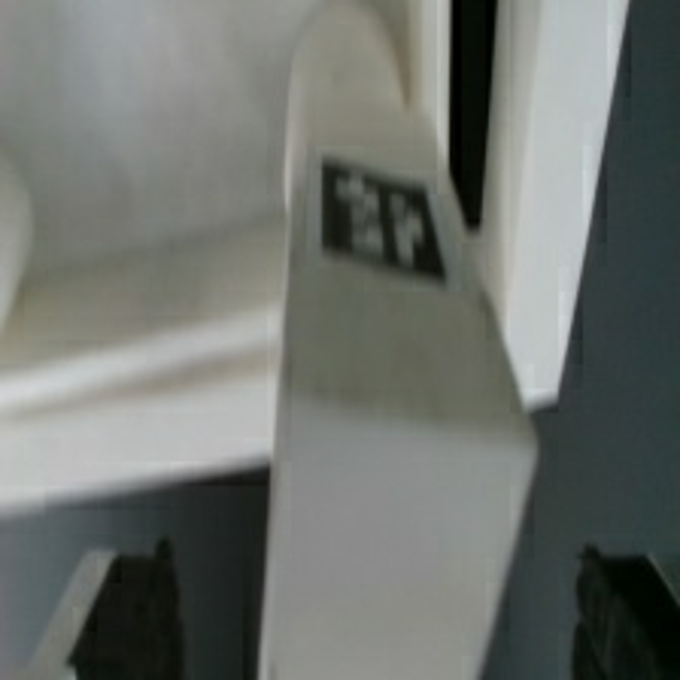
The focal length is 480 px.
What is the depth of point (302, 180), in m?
0.085
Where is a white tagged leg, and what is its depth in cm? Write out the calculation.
Pixel: (390, 365)
Edge pixels: (286, 338), (502, 349)
Size in the image = √((502 - 286)² + (349 - 338)²) = 216 px
Actual size ≈ 3.0 cm
Distance from the camera = focal length · actual size / size in the image = 480 · 3.0 / 216 = 6.7 cm
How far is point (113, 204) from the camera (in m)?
0.157
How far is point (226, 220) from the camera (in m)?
0.161
